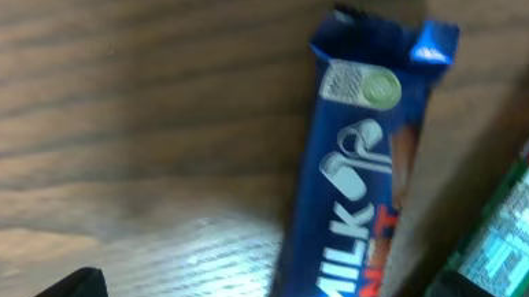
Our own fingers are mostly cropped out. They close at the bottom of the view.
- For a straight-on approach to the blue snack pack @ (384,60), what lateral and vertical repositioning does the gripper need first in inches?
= right by 1.3, then up by 1.5
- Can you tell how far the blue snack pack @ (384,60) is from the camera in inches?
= 4.6
